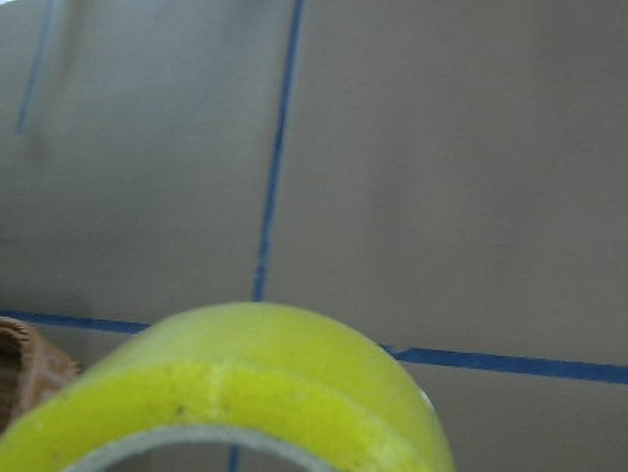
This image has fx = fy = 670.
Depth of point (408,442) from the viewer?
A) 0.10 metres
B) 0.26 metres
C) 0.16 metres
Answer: A
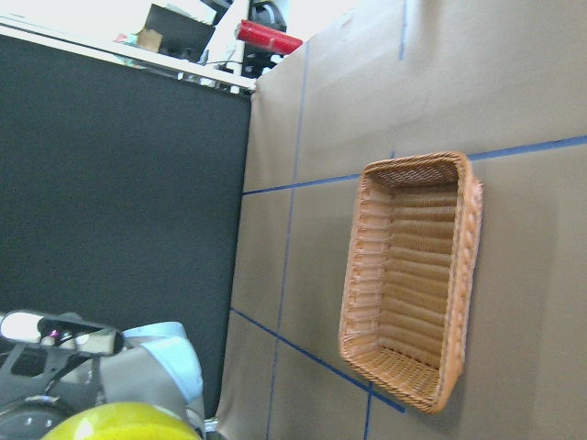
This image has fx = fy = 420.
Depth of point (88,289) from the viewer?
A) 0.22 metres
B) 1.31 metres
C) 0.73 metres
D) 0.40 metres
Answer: B
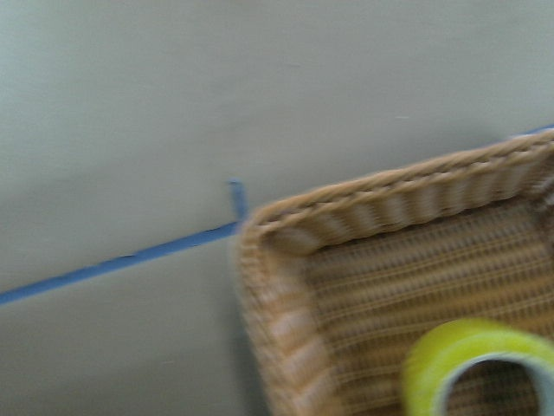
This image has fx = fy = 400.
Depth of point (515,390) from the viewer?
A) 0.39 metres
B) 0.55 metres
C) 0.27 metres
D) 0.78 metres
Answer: C
